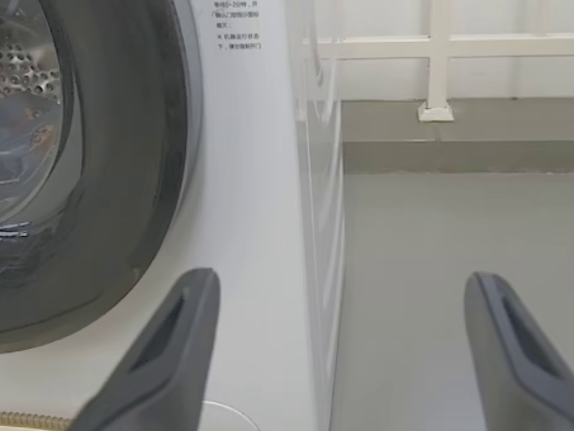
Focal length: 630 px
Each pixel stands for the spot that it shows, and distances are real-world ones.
### Measure the straight-line distance from the point at column 137, row 183 to the point at column 530, row 230.
79.7cm

### Measure the straight-line distance from the point at column 114, row 135 to the point at column 32, row 259.
12.8cm

### Measure the straight-line distance from the point at column 454, row 237 to the point at column 42, row 189.
71.6cm

### In this picture, how far from the camera is the point at column 42, row 189?
46.3cm

### For this image, determine the depth of the point at column 454, row 237.
101.3cm

### Do you think the point at column 137, row 183 or the point at column 426, row 39 is closer to the camera?
The point at column 137, row 183

